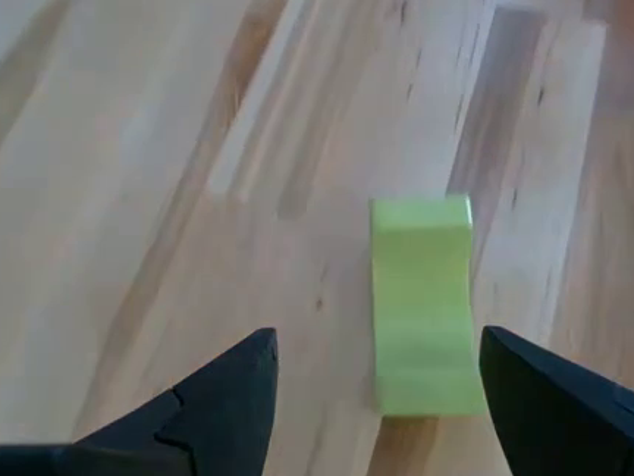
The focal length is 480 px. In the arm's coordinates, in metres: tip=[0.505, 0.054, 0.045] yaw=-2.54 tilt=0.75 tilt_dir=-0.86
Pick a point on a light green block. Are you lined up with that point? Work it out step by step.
Light green block: at (423, 300)
Spot straight below the gripper: (385, 370)
Offset right in the picture: about 0.011 m
Offset up in the picture: about 0.020 m
Picture right, in the arm's axes = (cos(yaw), sin(yaw)) = (cos(-2.54), sin(-2.54)) = (-0.824, -0.566)
Picture up, in the arm's axes = (-sin(yaw), cos(yaw)) = (0.566, -0.824)
Move = offset right * picture right + offset up * picture up = 0.011 * (-0.824, -0.566) + 0.020 * (0.566, -0.824) = (0.002, -0.023) m
Target = tip + move = (0.505, 0.054) + (0.002, -0.023) = (0.507, 0.031) m
Length of the move = sqrt(0.002^2 + (-0.023)^2) = 0.023 m
Lined up (within 0.02 m)? 0.023 >= 0.02, so no
